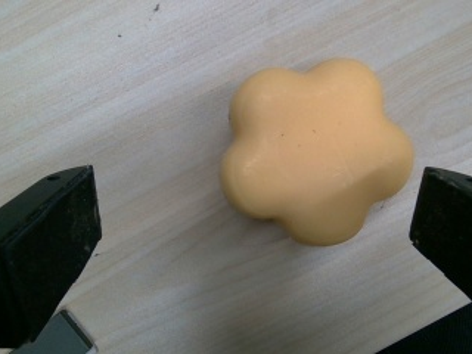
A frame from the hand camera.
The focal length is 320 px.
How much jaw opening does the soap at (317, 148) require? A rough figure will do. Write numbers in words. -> sixty millimetres
